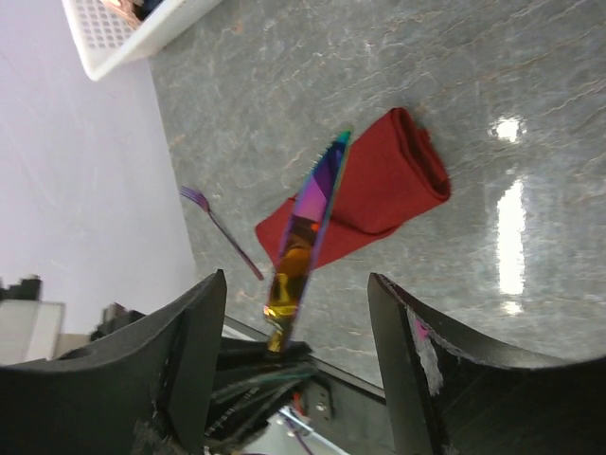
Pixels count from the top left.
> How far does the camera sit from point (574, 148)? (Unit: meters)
0.243 m
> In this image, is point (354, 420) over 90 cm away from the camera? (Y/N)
N
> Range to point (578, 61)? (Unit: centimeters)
22.9 cm
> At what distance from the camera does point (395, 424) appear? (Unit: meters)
0.107 m
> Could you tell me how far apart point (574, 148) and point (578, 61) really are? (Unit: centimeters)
5.4 cm
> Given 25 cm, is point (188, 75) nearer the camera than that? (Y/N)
N
